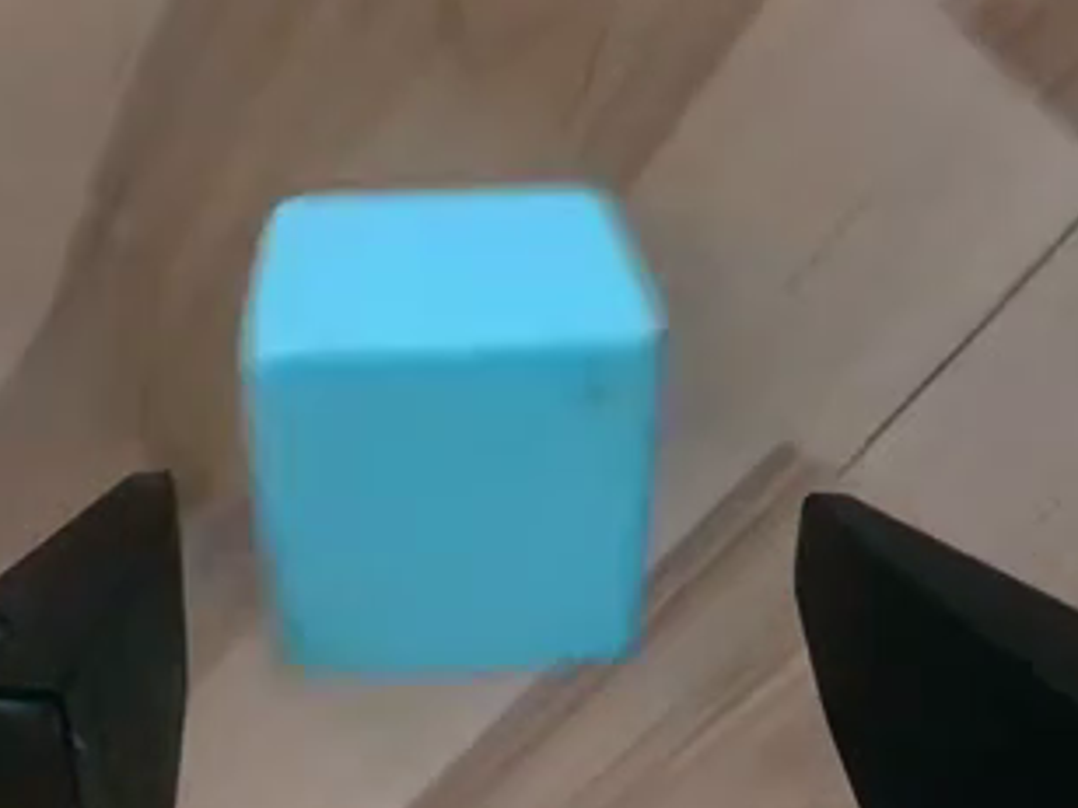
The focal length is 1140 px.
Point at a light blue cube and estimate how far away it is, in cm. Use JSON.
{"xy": [446, 417], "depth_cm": 8.0}
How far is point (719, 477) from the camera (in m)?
0.12
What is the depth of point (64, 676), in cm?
6.4
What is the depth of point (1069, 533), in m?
0.13
